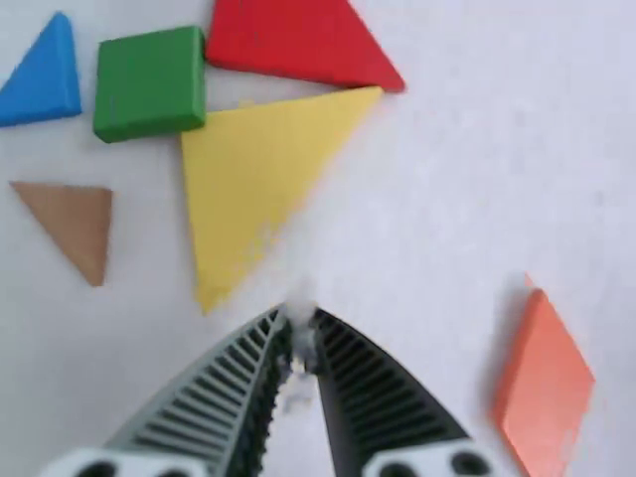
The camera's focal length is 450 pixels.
How about the green square located at (150, 80), does it exceed 8 cm across? (Y/N)
=> N
Where along the depth axis is the green square located at (150, 80), counting from the camera?
=> around 14.1 cm
I'd like the distance from the camera to the table located at (477, 148).
=> around 14.8 cm
What distance separates the green square located at (150, 80) from the table located at (477, 148)?
=> around 10.7 cm
